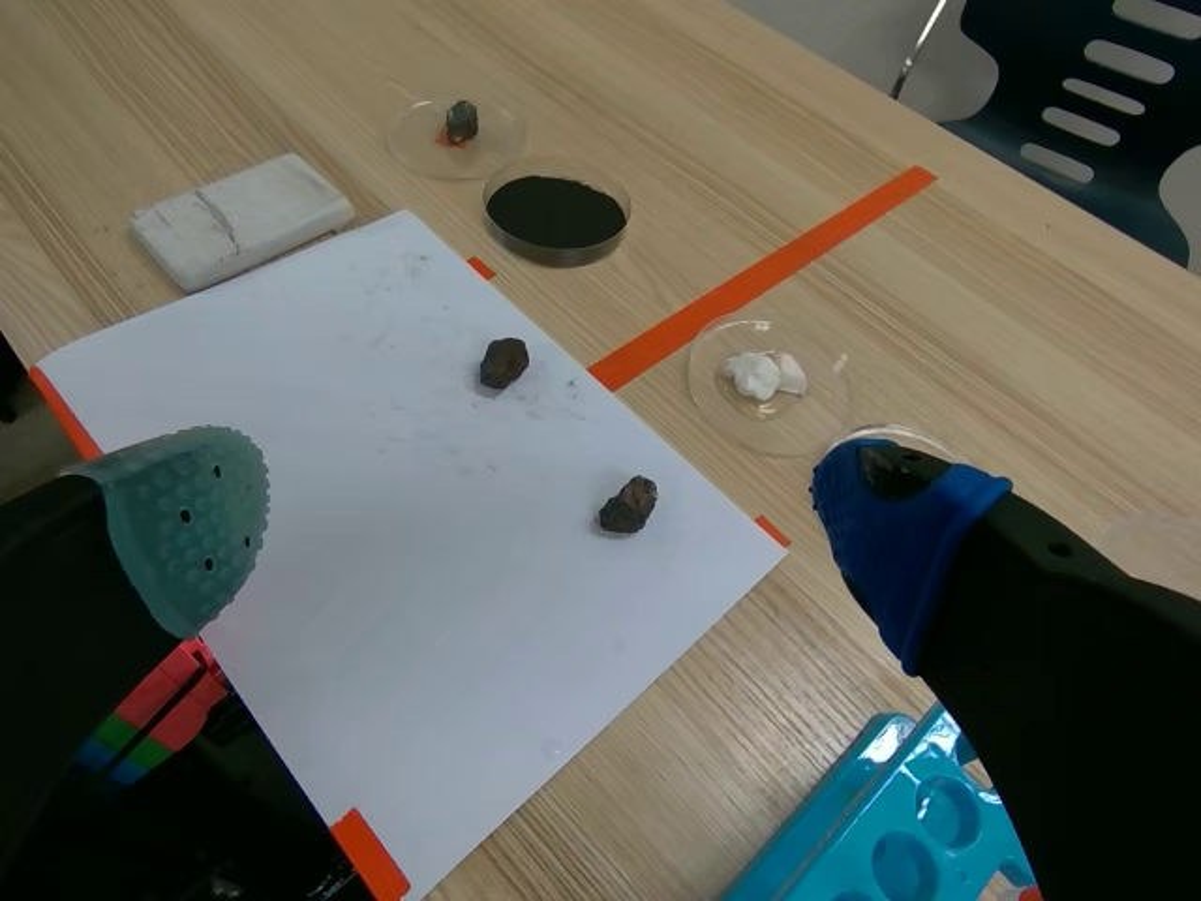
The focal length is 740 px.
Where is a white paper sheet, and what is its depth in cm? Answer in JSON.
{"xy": [378, 509], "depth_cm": 32.0}
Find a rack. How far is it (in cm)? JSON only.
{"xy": [882, 826], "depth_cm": 20.2}
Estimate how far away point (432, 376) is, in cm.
36.4
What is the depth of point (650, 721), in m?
0.283
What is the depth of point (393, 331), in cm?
37.7
